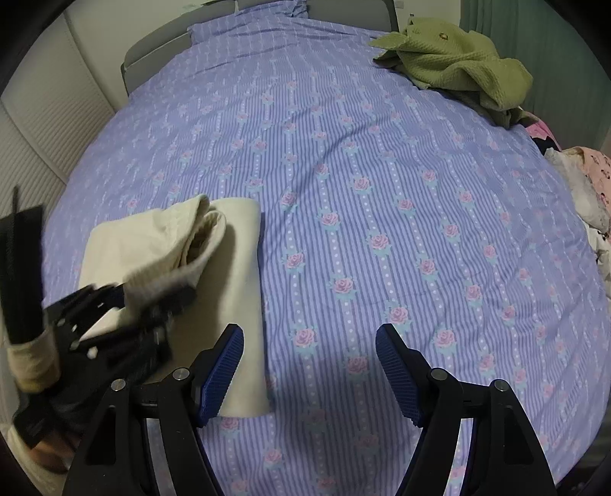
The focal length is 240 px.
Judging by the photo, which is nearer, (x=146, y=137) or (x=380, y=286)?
(x=380, y=286)

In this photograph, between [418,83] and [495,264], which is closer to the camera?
[495,264]

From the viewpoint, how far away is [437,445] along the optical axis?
42 mm

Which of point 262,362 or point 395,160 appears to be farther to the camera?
point 395,160

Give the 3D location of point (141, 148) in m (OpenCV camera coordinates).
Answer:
(-0.425, -0.290, 0.436)

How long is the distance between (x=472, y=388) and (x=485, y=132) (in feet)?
1.622

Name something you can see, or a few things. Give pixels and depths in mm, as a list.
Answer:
- pants (214, 260): 231 mm
- bed cover (382, 190): 280 mm

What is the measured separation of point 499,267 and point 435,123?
0.937 feet

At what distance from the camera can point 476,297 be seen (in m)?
0.210

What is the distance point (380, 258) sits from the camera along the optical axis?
0.244 metres

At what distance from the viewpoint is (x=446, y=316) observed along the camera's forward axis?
21.1 centimetres

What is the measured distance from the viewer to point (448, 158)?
29.1 centimetres

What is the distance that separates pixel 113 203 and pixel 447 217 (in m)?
0.604

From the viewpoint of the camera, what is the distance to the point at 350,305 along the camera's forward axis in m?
0.230

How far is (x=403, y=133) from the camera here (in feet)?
1.059

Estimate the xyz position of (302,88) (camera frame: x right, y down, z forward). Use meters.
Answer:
(-0.013, -0.392, 0.423)

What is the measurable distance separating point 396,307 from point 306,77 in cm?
56.4

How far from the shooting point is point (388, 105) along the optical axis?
36.4 centimetres
